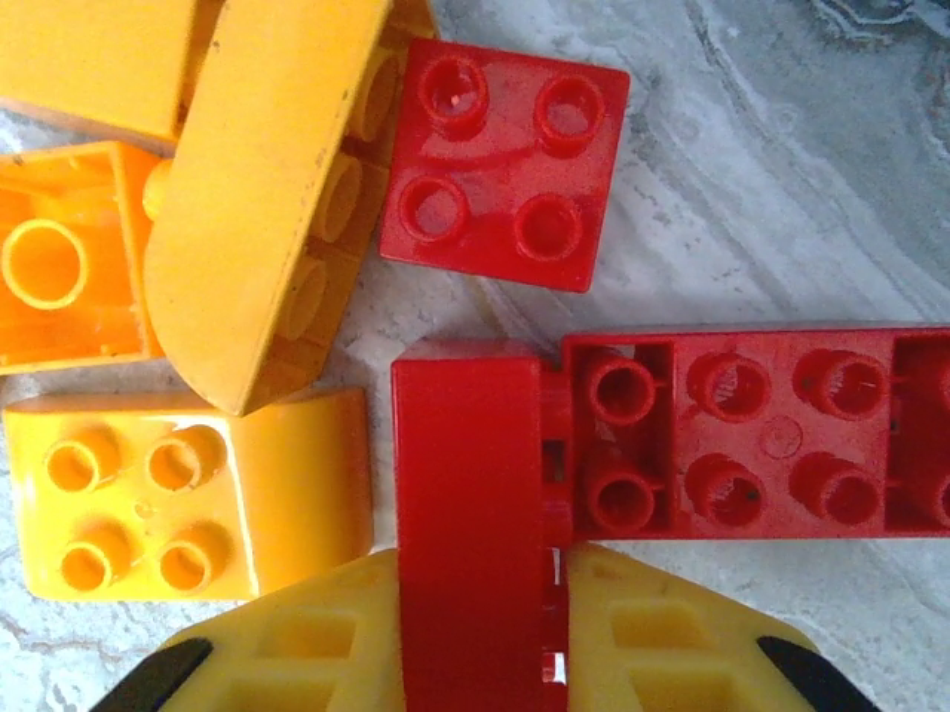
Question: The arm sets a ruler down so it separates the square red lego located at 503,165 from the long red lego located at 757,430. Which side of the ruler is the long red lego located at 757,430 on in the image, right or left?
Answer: right

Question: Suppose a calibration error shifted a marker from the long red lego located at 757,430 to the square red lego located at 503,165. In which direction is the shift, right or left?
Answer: left

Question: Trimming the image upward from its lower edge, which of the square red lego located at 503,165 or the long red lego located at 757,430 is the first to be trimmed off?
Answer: the long red lego

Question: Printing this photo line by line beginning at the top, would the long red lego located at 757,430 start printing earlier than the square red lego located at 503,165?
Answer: no

